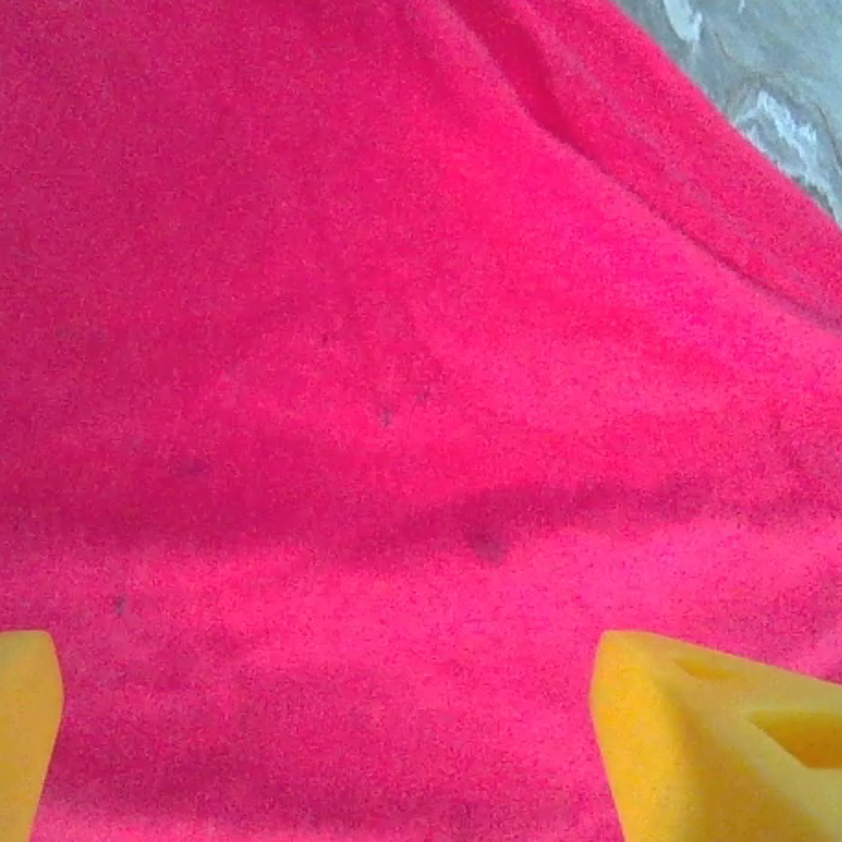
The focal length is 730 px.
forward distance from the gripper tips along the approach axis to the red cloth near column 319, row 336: 9.1 cm
